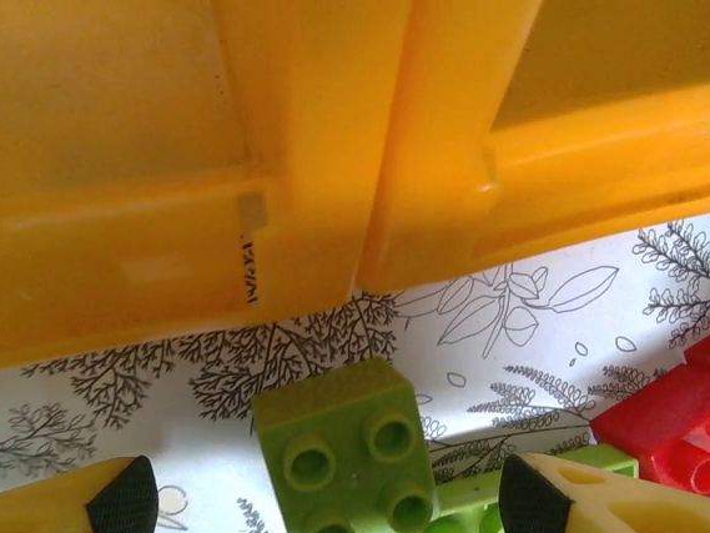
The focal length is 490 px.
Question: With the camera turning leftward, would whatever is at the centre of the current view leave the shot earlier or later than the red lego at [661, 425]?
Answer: later

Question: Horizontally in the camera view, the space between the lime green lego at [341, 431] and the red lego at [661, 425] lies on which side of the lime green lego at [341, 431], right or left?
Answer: right

